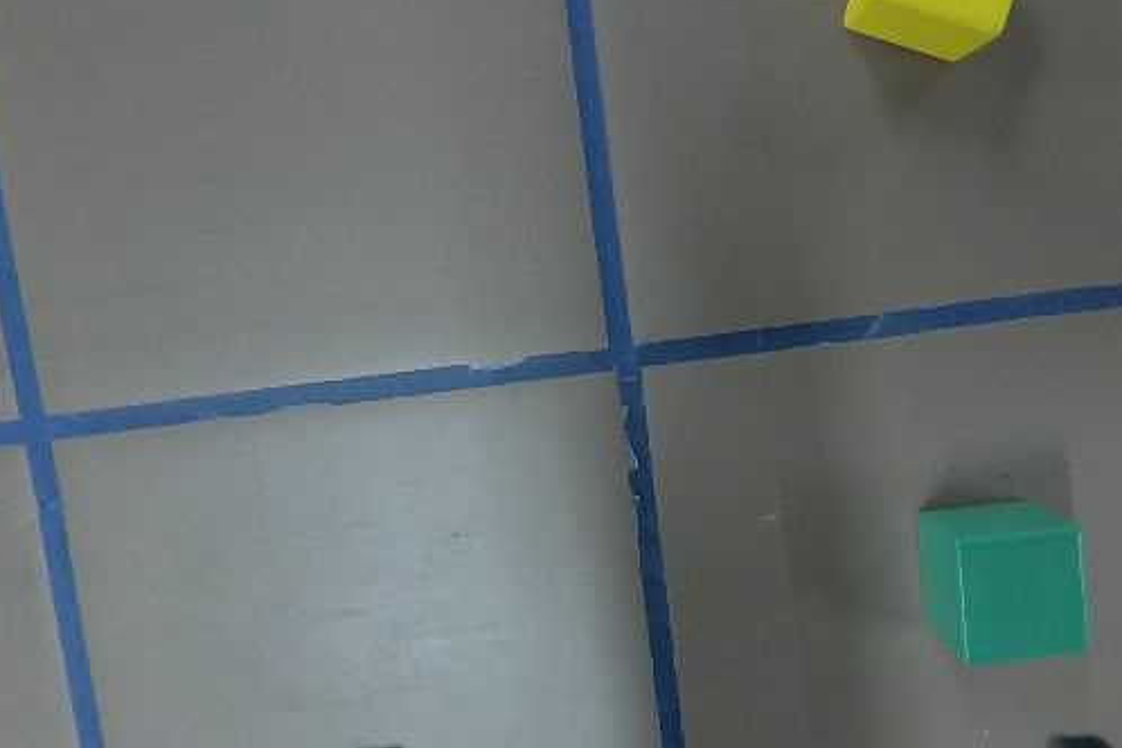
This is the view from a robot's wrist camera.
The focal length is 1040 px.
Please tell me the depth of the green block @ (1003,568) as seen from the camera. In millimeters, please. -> Approximately 395 millimeters
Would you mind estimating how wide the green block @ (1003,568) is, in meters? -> Approximately 0.064 meters
